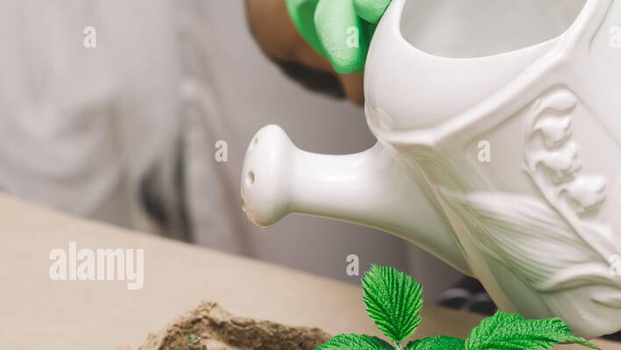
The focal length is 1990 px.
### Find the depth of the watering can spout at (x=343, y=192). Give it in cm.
59.3

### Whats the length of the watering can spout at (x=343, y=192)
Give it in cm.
7.0

